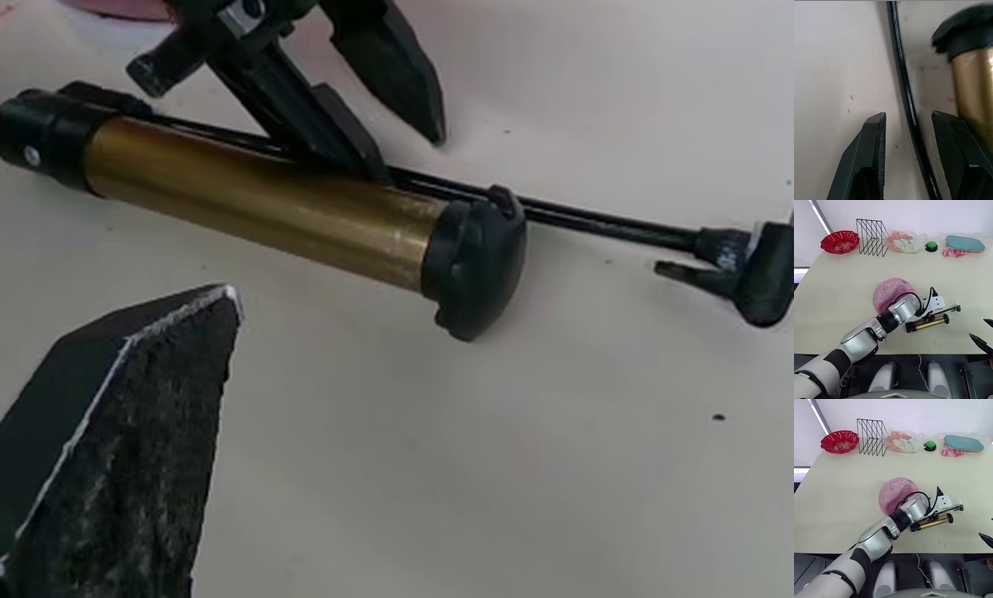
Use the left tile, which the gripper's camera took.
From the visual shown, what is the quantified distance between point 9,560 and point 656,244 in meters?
0.239

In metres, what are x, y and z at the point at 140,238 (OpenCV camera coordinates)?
(-0.087, -0.021, 0.293)

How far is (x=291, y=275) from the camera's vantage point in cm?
27.9

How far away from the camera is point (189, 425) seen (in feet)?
0.288

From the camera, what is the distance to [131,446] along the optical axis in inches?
2.91

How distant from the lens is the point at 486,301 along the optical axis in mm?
243

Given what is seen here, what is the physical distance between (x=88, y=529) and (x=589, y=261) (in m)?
0.225

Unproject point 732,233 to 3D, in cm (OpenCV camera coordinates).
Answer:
(10.1, -2.0, 25.0)

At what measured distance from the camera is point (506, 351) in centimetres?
25.9

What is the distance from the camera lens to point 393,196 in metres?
0.257

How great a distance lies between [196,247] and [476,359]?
0.335 ft

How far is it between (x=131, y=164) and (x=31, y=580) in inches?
9.43

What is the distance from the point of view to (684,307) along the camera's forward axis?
10.24 inches

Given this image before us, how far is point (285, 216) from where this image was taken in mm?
264

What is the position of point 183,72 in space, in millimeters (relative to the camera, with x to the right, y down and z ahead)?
(-61, -65, 246)

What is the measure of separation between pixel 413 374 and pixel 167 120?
0.432ft

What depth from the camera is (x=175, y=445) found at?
0.083 m

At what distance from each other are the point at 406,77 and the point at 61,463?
0.239 meters
